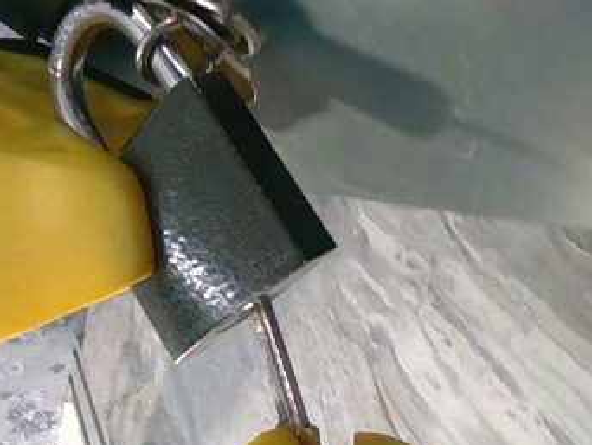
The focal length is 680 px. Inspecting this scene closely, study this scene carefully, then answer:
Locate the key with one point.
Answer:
(279,350)

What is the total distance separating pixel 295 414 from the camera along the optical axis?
0.301ft

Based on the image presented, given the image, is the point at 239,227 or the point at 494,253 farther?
the point at 494,253

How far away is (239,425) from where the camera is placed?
0.293 m

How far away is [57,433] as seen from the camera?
723mm

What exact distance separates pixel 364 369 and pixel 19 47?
0.133 meters

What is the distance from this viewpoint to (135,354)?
0.474 metres

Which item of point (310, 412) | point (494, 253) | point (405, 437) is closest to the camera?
point (494, 253)

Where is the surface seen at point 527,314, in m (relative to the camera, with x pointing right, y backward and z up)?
(0.053, -0.152, -0.021)

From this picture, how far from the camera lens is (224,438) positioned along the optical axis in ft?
1.010

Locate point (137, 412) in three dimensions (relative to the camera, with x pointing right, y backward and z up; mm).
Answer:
(-104, -450, -126)

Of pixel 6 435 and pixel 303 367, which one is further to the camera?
pixel 6 435

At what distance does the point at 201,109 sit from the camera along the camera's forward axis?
0.085 meters

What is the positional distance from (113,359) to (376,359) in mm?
375

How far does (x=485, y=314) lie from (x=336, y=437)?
8.1 cm

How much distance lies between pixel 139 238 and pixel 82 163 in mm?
12

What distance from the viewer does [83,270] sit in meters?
0.092

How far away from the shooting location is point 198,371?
1.153 feet

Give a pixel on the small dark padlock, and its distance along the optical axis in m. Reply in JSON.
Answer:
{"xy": [217, 220], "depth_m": 0.086}
